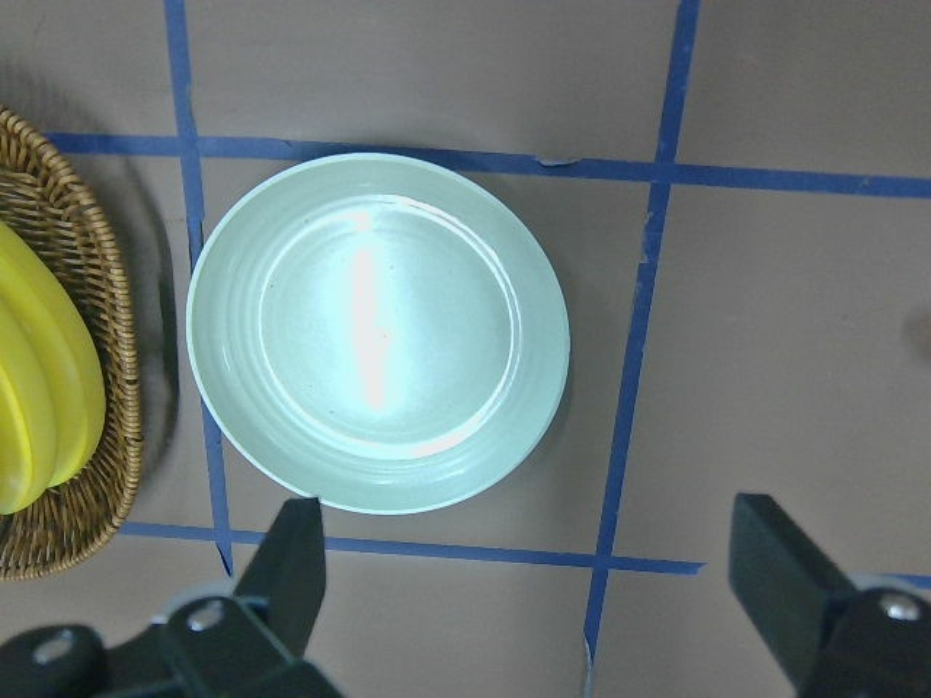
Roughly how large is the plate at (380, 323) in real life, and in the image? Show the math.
Actual size: about 19.5 cm
Opposite edges: (186, 333), (568, 333)
Size in the image = 568 - 186 = 382 px
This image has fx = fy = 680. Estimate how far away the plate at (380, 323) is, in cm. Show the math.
Distance = focal length * actual size / size in the image = 680 * 19.5 / 382 = 34.7 cm
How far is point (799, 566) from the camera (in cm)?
11.4
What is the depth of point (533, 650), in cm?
45.1
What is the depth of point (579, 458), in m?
0.397
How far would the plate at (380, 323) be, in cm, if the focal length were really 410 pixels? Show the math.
Distance = focal length * actual size / size in the image = 410 * 19.5 / 382 = 20.9 cm
